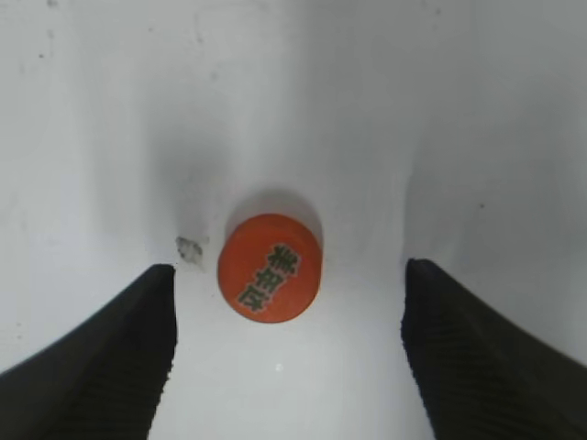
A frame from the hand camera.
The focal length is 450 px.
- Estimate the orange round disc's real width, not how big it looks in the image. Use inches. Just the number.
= 1.1
